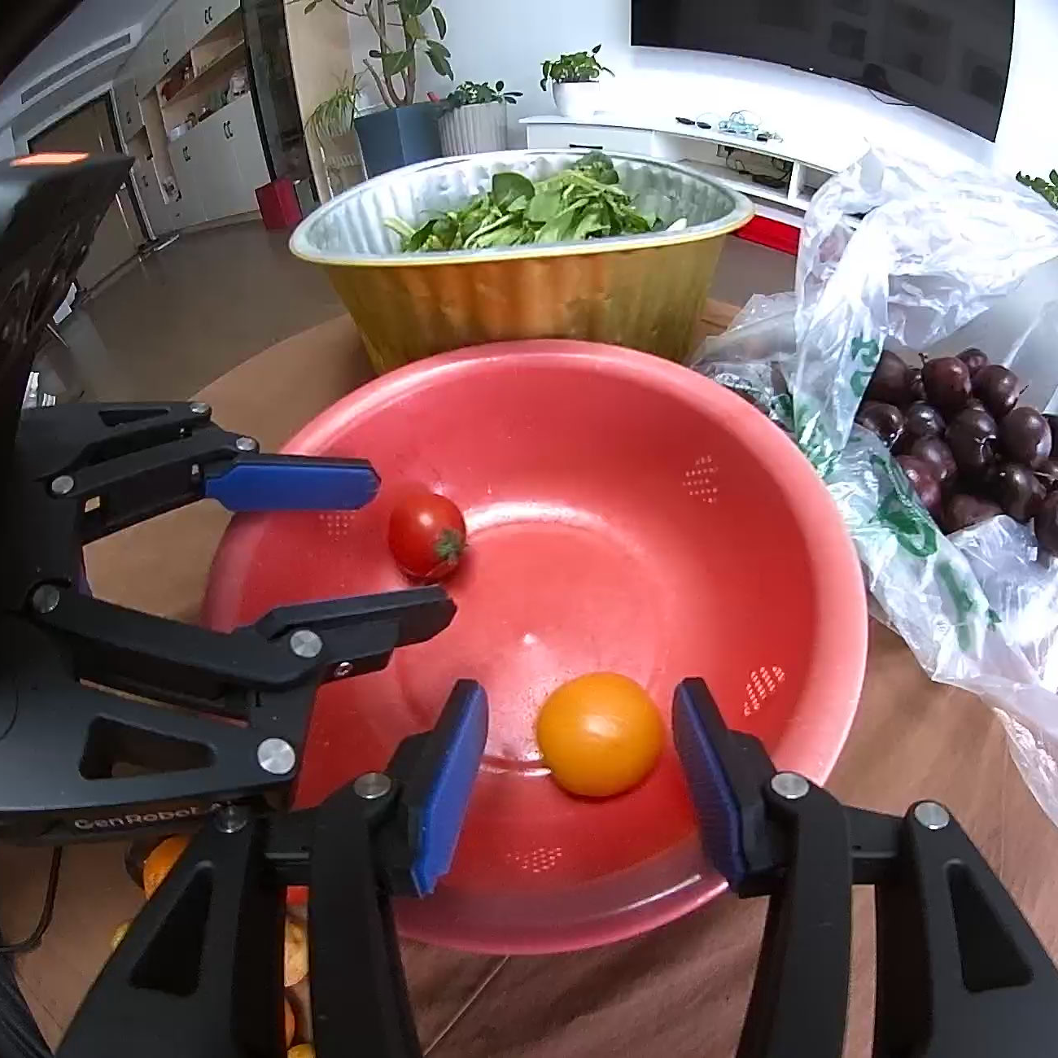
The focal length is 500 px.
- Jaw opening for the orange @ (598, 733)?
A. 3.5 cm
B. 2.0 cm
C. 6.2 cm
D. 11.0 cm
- A.
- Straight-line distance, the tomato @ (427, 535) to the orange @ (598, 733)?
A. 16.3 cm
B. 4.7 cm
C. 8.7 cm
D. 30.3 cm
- C.
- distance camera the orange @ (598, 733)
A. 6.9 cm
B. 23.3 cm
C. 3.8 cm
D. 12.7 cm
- D.
